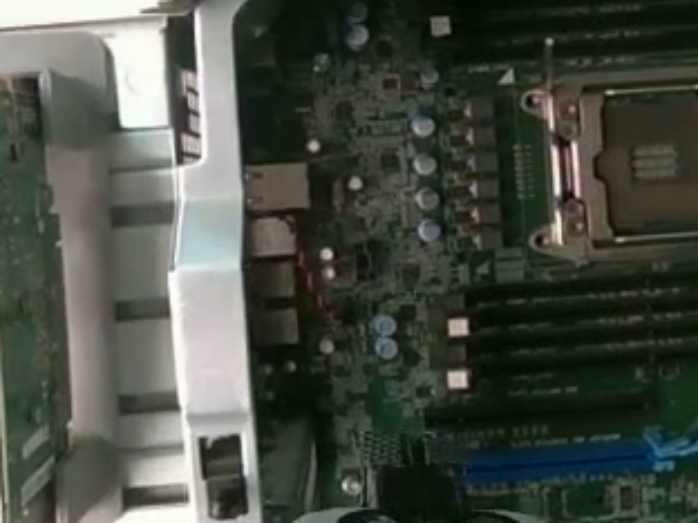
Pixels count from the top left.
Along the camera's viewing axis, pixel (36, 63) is 36 cm out.
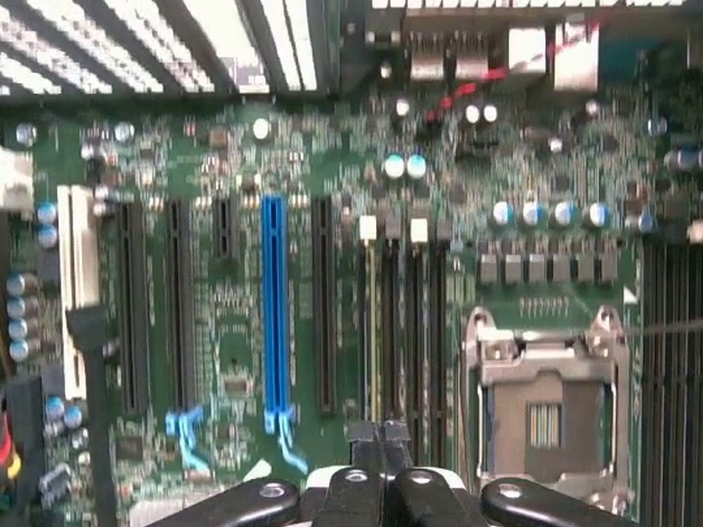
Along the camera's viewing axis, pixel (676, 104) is 23 cm out.
